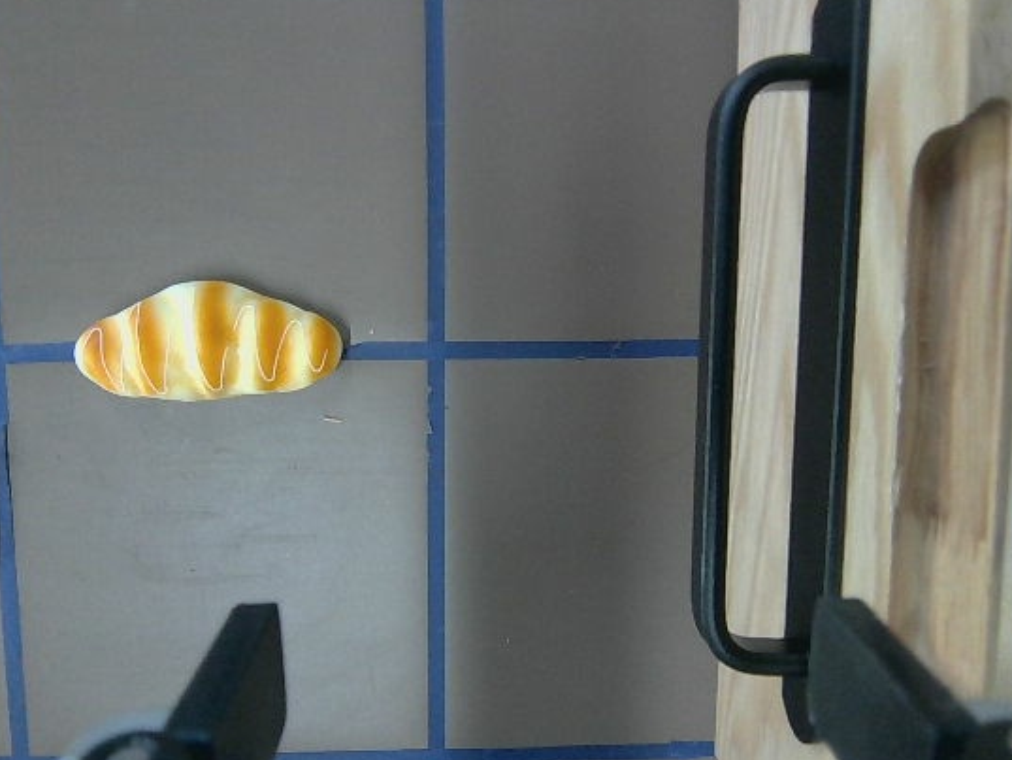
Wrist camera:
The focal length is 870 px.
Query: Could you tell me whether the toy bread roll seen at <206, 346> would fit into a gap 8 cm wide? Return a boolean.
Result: true
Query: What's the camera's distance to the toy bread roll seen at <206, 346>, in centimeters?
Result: 47.5 cm
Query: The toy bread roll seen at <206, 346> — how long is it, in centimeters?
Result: 14.5 cm
